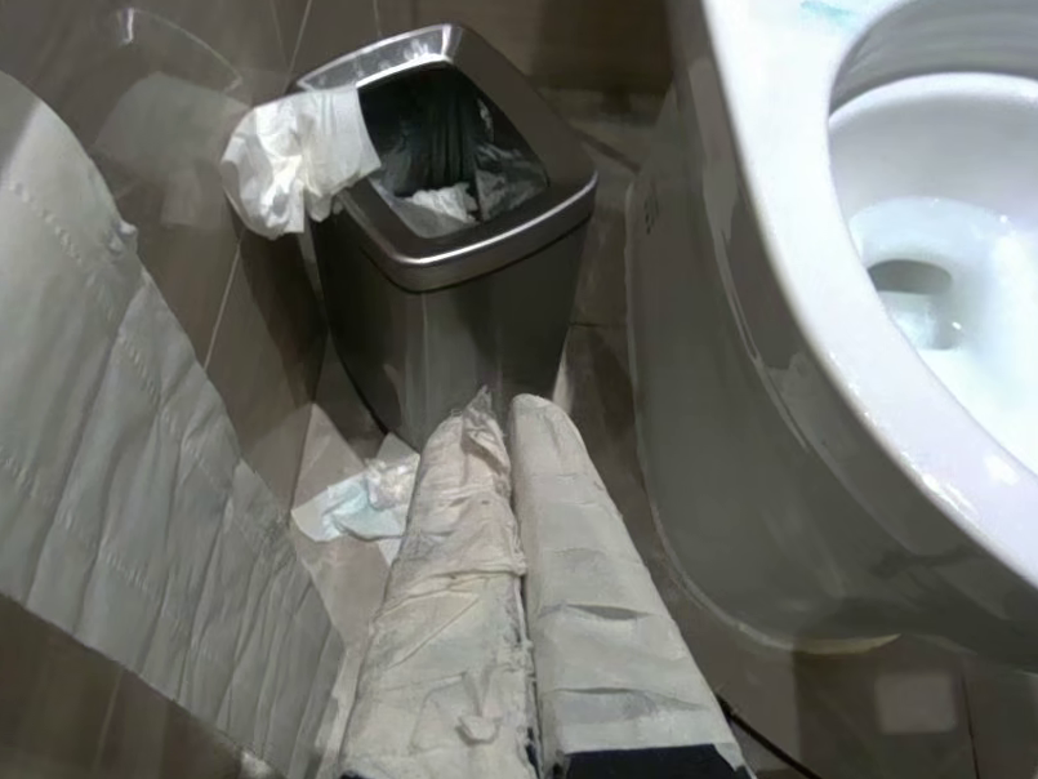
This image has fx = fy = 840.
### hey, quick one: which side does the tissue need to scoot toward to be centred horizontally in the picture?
Right.

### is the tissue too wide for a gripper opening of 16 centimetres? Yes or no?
No.

